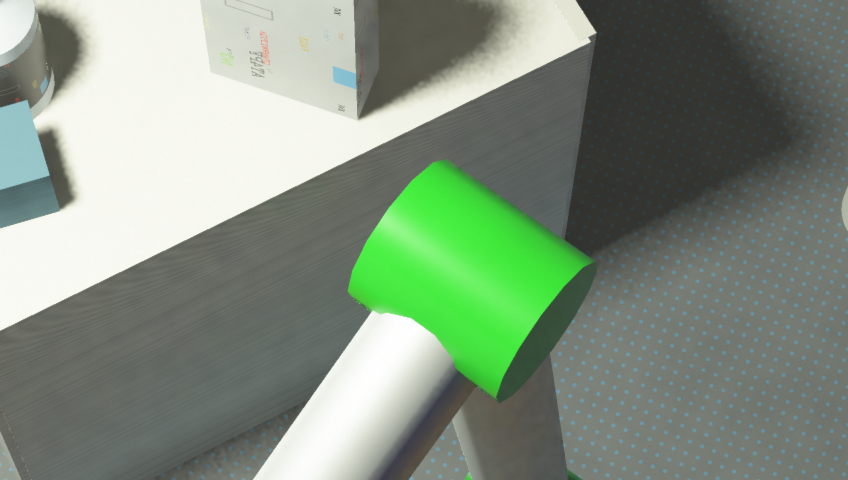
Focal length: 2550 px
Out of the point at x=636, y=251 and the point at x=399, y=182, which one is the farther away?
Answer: The point at x=636, y=251.
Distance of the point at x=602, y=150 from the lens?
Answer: 194 cm.
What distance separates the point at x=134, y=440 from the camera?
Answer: 175 cm.
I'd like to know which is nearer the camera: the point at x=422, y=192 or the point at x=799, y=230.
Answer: The point at x=422, y=192.
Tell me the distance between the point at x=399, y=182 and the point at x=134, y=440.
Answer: 30 cm.
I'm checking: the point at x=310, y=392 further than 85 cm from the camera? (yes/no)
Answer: Yes.
